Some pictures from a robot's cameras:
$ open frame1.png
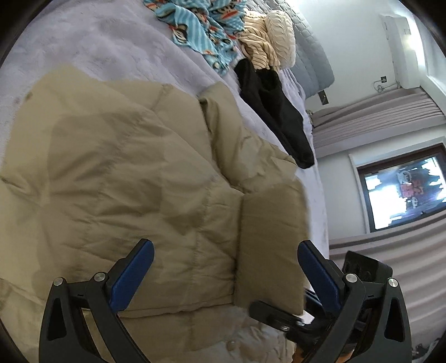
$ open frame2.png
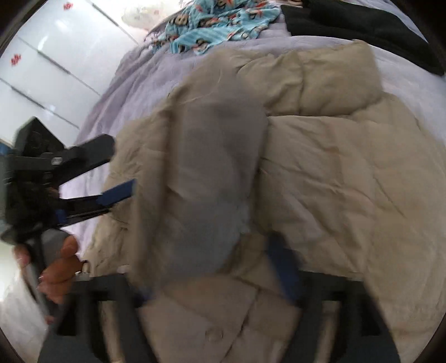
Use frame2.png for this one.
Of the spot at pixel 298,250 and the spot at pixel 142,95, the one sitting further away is the spot at pixel 142,95.
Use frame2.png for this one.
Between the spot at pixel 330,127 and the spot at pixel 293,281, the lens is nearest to the spot at pixel 293,281.
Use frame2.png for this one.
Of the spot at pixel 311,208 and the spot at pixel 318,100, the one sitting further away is the spot at pixel 318,100.
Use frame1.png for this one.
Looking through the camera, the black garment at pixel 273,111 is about 477 millimeters away.
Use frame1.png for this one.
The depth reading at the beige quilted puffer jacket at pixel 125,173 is 116 millimeters.
